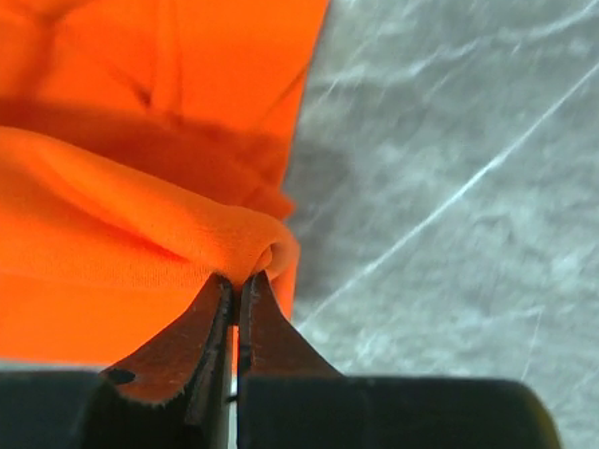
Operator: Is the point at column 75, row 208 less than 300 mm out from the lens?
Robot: yes
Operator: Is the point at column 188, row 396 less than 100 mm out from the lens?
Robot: yes
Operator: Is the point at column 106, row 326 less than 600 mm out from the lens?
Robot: yes
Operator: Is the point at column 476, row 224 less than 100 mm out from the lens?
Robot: no
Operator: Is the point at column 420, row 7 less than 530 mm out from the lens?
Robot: yes
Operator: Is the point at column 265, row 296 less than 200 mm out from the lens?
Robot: yes
